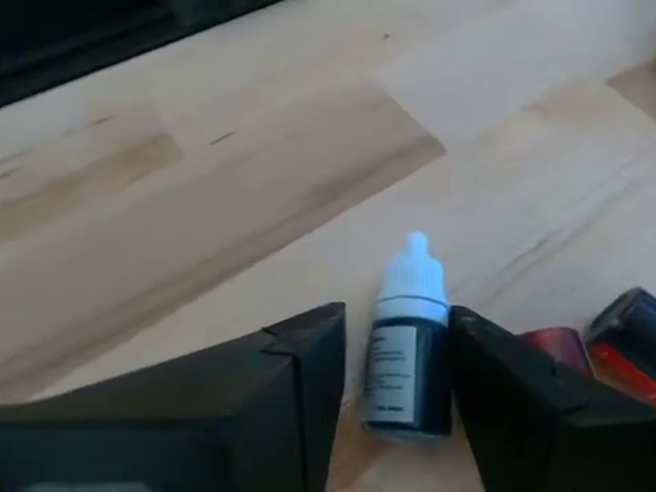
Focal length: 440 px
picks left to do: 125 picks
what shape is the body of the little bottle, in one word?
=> cylindrical
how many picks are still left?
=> there are 125 picks left to do.
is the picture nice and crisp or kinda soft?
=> it's kinda soft and a bit blurry, so fine details are hard to make out.
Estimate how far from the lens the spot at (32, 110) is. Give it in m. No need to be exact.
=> approx. 0.15m
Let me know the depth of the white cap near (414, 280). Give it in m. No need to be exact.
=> approx. 0.11m
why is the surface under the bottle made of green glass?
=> it isn't green glass, it looks like light-coloured wood.
